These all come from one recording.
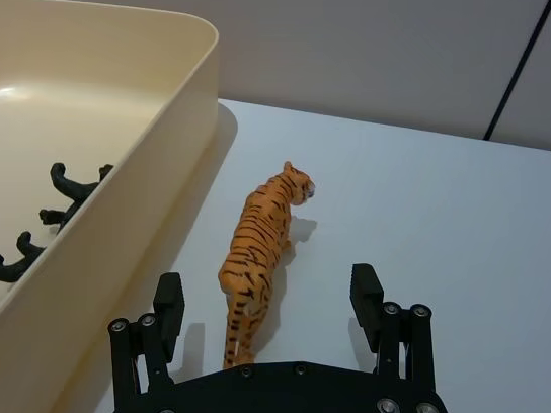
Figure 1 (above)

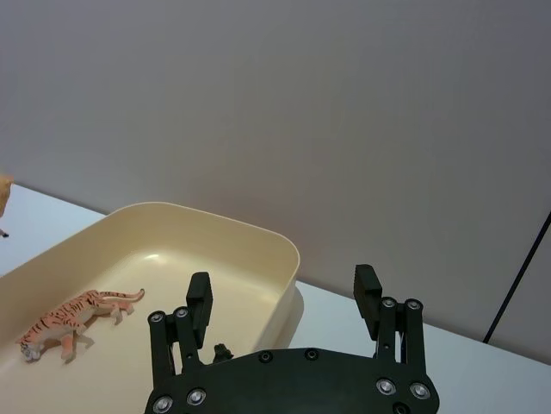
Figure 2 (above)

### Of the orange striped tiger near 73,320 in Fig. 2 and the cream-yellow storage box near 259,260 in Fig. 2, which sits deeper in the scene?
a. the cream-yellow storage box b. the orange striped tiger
a

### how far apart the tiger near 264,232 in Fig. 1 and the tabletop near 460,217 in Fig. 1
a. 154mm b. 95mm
a

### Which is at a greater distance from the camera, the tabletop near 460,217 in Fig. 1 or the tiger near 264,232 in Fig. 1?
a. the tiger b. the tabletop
b

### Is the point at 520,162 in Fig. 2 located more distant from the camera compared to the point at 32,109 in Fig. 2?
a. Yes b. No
b

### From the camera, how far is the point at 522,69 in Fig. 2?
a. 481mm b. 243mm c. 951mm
b

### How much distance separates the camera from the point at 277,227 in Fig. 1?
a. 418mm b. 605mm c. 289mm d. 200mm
d

